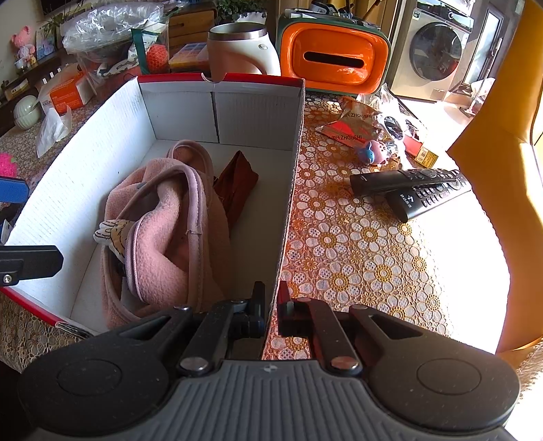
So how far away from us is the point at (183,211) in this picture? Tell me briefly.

Its depth is about 17.4 centimeters.

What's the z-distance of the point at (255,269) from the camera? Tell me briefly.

I'd estimate 23.4 centimeters.

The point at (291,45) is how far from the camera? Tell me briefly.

Estimated at 33.4 centimeters.

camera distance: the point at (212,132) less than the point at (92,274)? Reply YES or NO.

NO.

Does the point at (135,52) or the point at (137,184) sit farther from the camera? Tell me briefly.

Looks like the point at (135,52).

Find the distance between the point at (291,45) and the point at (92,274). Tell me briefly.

Looks like 41.5 centimeters.

